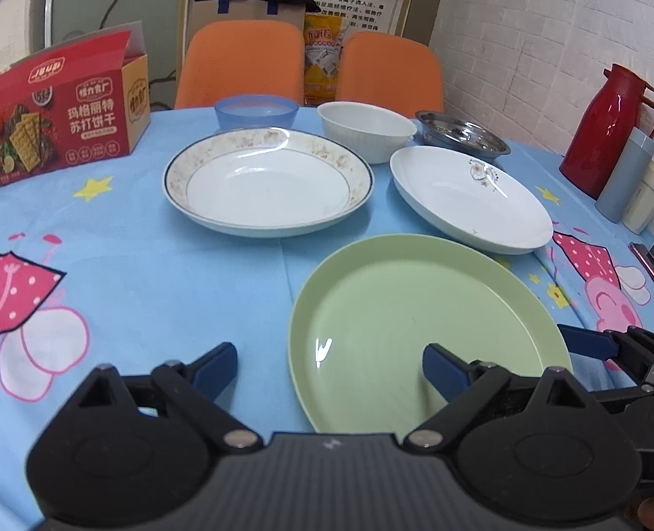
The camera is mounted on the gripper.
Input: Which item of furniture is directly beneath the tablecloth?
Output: A table
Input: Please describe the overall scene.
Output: Several plates and bowls are laid out on a table covered with a light blue cloth printed with cartoon figures and yellow stars. A red carton stands on the left, a red jug stands on the right, and two orange chairs are behind the table. Dark gripper jaws occupy the bottom of the view.
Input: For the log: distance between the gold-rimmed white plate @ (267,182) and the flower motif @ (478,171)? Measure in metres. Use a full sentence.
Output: distance from the gold-rimmed white plate @ (267,182) to the flower motif @ (478,171) is roughly 0.241m
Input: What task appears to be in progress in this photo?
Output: The gripper appears to be handling or arranging tableware on a table.
